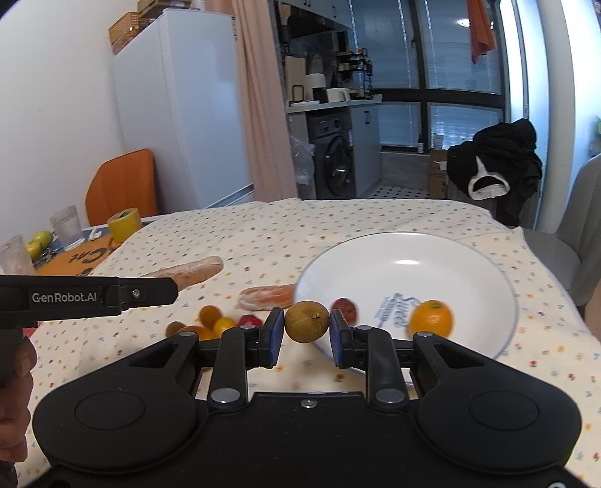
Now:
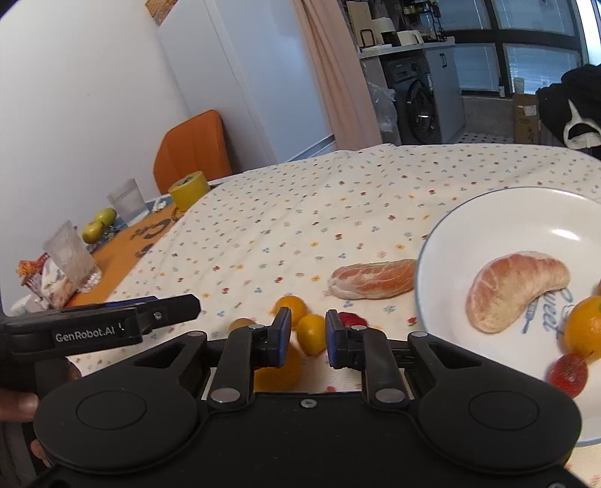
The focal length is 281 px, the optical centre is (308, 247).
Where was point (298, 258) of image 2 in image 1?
[215, 283]
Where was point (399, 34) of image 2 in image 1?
[328, 91]
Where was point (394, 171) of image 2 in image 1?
[296, 221]
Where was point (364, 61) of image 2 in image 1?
[291, 116]
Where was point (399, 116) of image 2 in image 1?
[316, 169]
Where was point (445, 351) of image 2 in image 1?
on the gripper
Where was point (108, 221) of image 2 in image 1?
[46, 243]
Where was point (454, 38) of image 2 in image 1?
[381, 96]
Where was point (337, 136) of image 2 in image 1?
[255, 185]
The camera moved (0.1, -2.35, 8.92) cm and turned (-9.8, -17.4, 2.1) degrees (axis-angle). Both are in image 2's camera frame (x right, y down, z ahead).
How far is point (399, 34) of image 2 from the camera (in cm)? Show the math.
Match in image 1: (328, 91)
Lens distortion: too large to triangulate
Depth by eye ≈ 137.7 cm
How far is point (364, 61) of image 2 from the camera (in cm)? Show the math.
Match in image 1: (291, 116)
Lens distortion: too large to triangulate
Depth by eye ≈ 121.1 cm
